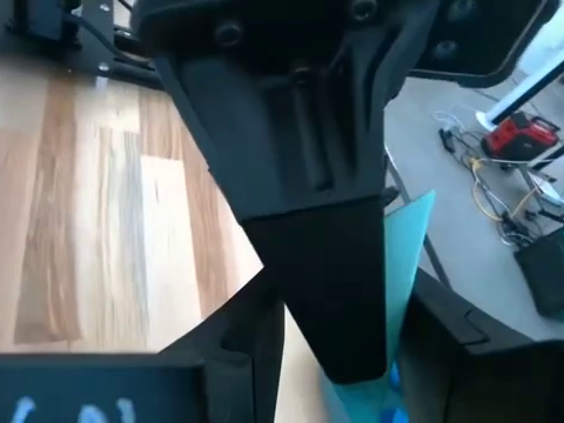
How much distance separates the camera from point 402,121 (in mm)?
2961

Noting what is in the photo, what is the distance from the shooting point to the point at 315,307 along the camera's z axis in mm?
81

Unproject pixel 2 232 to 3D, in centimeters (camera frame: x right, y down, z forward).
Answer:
(-21.4, 1.6, 29.5)

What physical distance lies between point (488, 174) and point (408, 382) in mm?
3577

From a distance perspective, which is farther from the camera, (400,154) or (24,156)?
(400,154)

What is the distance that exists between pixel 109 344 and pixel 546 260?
9.299 feet

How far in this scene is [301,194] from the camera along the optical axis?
0.076 meters

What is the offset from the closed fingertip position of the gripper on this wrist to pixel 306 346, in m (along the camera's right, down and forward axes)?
(0.010, 0.112, 0.260)

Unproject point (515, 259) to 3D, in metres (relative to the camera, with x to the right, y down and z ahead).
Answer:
(1.640, 0.334, 2.599)

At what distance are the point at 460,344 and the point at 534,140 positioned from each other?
393.3 centimetres

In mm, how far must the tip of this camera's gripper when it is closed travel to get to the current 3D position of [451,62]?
95

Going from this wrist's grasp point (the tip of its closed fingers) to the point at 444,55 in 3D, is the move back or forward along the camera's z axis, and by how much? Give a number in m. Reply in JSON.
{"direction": "forward", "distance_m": 0.029}

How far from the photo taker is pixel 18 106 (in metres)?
0.361

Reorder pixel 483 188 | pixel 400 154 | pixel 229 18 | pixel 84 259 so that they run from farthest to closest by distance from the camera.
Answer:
pixel 483 188, pixel 400 154, pixel 84 259, pixel 229 18

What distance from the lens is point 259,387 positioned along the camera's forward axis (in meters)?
0.078

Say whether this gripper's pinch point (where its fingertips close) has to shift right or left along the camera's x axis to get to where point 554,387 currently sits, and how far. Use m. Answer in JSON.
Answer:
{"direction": "right", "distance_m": 0.017}

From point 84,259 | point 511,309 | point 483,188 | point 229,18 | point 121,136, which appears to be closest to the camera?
point 229,18

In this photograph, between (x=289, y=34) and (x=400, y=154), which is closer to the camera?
(x=289, y=34)

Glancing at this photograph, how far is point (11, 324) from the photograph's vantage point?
0.265 m

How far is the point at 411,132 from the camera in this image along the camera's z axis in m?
2.936

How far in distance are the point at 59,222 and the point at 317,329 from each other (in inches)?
12.03

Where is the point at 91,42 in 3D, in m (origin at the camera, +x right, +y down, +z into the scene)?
(-0.205, -0.181, 0.412)

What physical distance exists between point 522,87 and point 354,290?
4.895 meters

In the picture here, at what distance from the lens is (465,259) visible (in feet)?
7.560

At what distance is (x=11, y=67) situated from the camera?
1.253 feet

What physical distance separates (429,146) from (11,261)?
3048mm

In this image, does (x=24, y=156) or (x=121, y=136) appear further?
(x=121, y=136)
